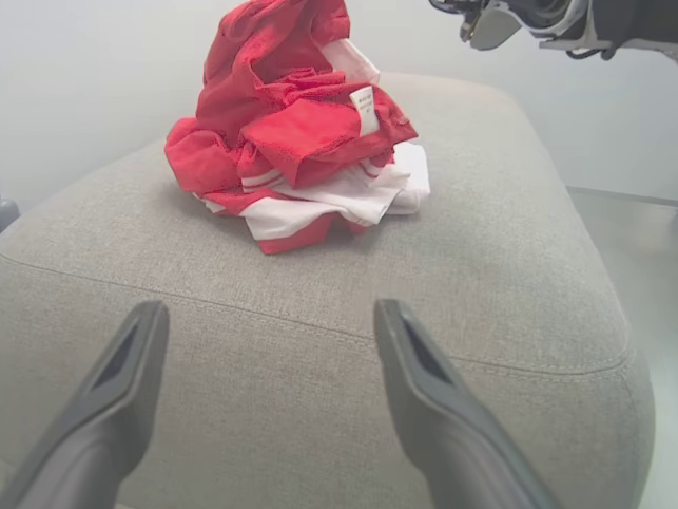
Tell which is farther away: the point at x=380, y=476 or the point at x=514, y=56.

The point at x=514, y=56 is more distant.

Report the depth value at the seat near x=278, y=339. (Unit: cm)

The seat near x=278, y=339 sits about 35.1 cm away.

Quick check: how far is the seat near x=278, y=339 from the point at x=514, y=56, in cm?

Around 129.5 cm.

From where this photo was taken, how far away is the point at x=449, y=262, in cm?

It's about 40.1 cm away.

how far is it the point at x=525, y=85 to the point at x=380, y=476
(Unit: cm)

roughly 132.0 cm

Between the point at x=637, y=105 and the point at x=536, y=434, which is at greater depth?

Probably the point at x=637, y=105.

